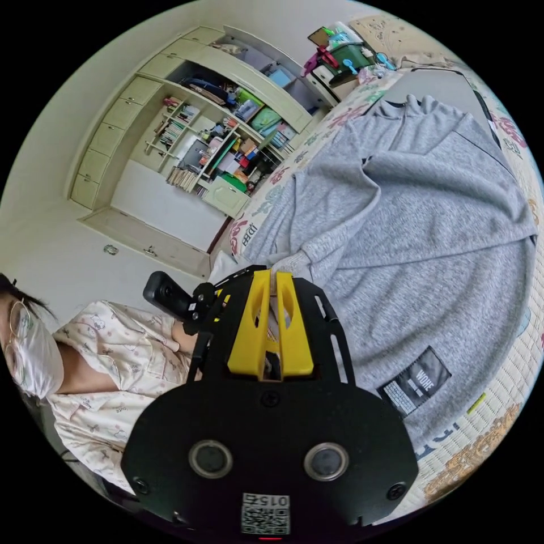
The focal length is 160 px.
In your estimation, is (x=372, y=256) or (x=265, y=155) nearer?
(x=372, y=256)

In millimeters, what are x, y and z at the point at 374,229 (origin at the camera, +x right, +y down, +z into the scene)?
(248, -115, 316)

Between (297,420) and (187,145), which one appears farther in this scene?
(187,145)

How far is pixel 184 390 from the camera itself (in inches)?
1.82

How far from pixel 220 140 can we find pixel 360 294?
3.74m

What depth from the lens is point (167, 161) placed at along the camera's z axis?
109.54 inches

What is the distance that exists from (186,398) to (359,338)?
316 mm

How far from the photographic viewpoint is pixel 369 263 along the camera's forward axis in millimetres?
309

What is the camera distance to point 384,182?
313 millimetres

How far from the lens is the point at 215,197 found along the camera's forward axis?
3118 mm

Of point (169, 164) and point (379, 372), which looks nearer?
point (379, 372)

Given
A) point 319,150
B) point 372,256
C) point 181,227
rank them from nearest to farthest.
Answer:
1. point 372,256
2. point 319,150
3. point 181,227

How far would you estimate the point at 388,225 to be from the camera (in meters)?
0.29

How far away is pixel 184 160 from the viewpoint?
2.74m

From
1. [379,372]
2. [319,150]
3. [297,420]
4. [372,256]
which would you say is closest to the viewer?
[297,420]

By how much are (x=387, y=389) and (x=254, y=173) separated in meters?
4.23

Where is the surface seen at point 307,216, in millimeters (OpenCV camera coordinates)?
(134, -214, 522)

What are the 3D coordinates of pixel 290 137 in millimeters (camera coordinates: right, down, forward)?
(474, -3063, 2684)

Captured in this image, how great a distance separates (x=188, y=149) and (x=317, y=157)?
3.66 meters

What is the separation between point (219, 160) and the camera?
2.75 m

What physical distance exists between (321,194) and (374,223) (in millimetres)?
271

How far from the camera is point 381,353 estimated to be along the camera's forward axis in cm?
22.7

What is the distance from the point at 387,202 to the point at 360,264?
0.18 metres
